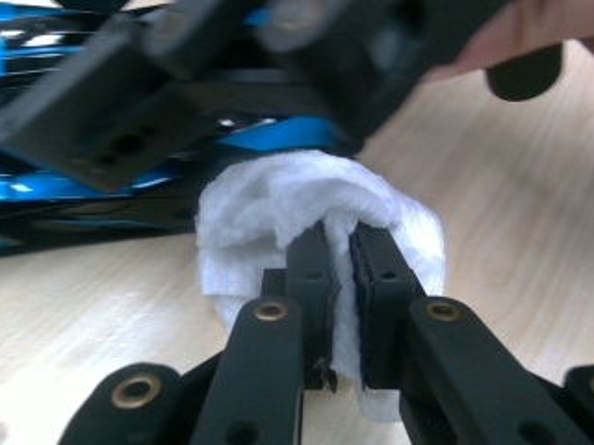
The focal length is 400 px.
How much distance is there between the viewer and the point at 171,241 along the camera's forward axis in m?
0.112

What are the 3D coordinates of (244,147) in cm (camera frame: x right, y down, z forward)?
(-1.2, -1.8, 9.5)

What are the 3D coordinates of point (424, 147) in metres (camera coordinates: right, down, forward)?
(0.048, -0.028, 0.151)

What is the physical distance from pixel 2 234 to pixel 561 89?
0.226 metres

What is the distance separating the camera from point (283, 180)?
0.080 meters

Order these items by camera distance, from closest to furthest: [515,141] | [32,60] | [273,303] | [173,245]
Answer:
1. [273,303]
2. [32,60]
3. [173,245]
4. [515,141]

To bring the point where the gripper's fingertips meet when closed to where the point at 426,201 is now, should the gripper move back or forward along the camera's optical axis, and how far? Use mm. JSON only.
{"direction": "forward", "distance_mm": 26}

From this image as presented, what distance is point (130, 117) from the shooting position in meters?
0.065

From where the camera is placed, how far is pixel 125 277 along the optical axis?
0.345 feet

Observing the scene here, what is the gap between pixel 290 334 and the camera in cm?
5.9

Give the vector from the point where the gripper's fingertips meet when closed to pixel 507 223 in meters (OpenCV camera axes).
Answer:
(0.066, -0.007, 0.030)

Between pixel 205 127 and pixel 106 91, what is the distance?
0.64 inches

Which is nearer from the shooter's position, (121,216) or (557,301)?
(121,216)

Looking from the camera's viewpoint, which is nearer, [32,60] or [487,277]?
[32,60]

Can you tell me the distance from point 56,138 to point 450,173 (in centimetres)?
12.6

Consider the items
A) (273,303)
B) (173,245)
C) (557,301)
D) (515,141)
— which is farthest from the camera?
(515,141)

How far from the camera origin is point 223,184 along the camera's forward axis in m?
0.086

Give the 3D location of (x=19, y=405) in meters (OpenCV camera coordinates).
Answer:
(-0.061, 0.040, 0.087)

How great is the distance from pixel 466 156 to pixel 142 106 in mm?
127

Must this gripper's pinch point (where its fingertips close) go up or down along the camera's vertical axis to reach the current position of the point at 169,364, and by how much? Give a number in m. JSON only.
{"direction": "down", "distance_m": 0.027}

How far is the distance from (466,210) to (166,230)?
0.331ft

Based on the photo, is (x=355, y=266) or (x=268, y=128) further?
(x=268, y=128)

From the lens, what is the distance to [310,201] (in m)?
0.081

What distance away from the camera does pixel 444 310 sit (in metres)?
0.064

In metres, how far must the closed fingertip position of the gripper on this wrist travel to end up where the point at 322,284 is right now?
0.046

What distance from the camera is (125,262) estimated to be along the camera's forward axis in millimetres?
107

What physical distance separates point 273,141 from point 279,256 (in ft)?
0.099
